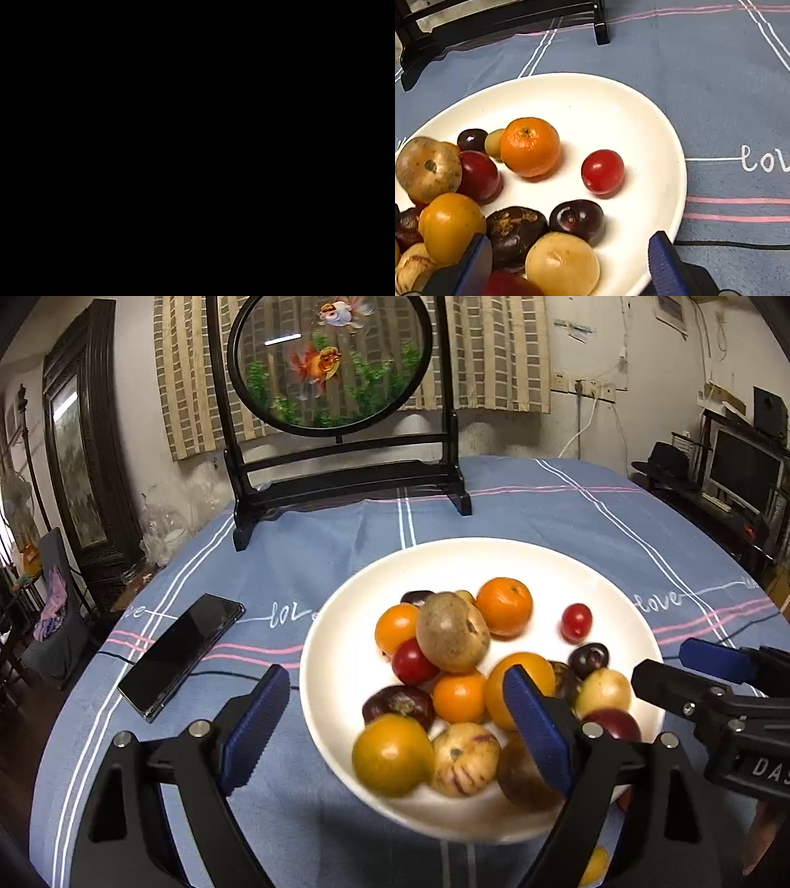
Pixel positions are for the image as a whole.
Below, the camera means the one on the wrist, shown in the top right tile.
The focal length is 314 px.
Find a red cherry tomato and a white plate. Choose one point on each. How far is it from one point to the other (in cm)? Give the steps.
Red cherry tomato: at (602, 171), depth ≈ 19.7 cm
White plate: at (667, 153), depth ≈ 19.3 cm
Difference in the image plane ≈ 4.3 cm
Depth difference = 19.7 − 19.3 = 0.4 cm
Straight-line distance = √(difference in the image plane² + depth difference²) = √(4.3² + 0.4²) = 4.3 cm
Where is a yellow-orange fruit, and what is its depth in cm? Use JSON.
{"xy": [451, 229], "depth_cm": 15.7}
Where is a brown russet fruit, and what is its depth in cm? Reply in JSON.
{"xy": [427, 169], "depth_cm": 18.4}
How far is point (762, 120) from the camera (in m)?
0.220
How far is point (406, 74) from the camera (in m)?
0.473
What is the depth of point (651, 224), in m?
0.175
